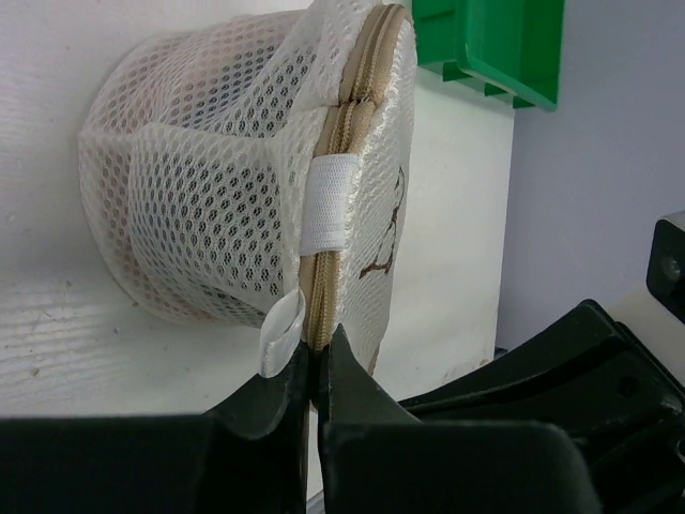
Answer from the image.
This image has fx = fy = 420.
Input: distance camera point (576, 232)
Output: 67cm.
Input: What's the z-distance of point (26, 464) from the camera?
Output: Around 3cm.
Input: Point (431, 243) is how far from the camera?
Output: I'd estimate 48cm.
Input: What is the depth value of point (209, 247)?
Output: Somewhere near 14cm.
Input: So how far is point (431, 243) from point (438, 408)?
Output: Roughly 32cm in a straight line.
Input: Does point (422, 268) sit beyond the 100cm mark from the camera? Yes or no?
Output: no
